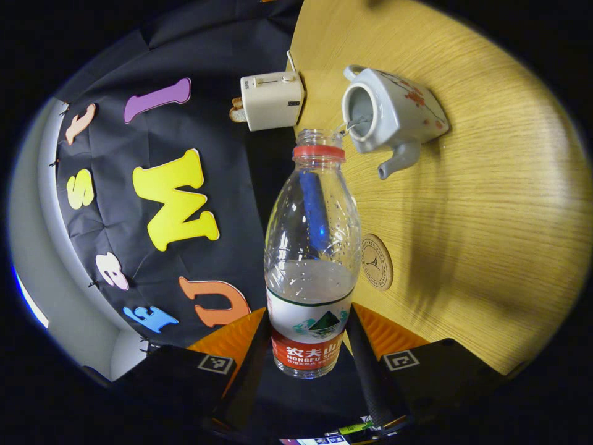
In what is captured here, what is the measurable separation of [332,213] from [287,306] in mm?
61

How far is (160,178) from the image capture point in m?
0.544

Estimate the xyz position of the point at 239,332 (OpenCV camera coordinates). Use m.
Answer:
(-0.035, 0.073, 0.097)

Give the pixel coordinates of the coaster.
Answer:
(377, 262)

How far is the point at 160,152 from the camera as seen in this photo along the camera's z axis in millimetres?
527

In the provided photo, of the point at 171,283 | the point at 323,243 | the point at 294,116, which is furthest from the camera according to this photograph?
the point at 171,283

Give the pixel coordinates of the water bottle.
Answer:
(312, 259)

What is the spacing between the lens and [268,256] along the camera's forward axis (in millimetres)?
105

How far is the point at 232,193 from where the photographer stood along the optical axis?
0.579 meters

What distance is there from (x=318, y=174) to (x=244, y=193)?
516 mm

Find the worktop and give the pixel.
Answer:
(502, 217)

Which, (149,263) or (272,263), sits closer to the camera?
(272,263)

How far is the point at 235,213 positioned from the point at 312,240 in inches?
21.13

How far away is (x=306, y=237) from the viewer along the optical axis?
0.094m

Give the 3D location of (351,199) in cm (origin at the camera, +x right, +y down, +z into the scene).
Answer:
(2.9, -1.4, 10.3)

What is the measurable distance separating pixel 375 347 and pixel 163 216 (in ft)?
2.334

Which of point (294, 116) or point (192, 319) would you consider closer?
point (294, 116)

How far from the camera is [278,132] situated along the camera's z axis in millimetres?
567

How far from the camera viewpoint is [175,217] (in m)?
0.574

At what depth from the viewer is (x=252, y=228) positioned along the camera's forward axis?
0.603 m
